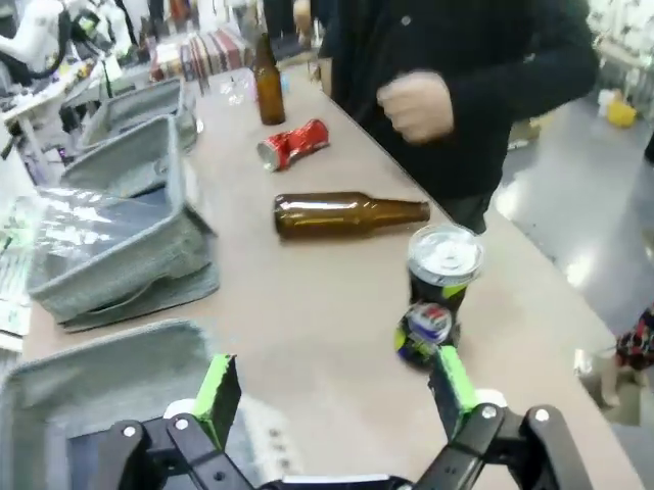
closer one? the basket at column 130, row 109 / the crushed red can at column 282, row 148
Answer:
The crushed red can, by the look of it.
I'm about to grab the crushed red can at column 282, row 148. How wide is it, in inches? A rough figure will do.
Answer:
About 2 inches, judging by the image.
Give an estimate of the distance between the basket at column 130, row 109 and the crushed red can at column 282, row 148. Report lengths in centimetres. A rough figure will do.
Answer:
Around 52 centimetres.
